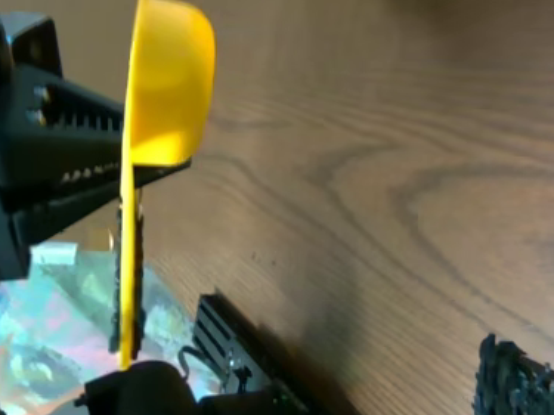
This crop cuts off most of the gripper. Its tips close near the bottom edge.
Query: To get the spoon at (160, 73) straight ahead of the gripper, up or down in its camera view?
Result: up
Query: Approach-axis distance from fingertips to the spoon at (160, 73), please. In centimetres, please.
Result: 9.9
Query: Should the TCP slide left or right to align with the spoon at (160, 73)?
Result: left
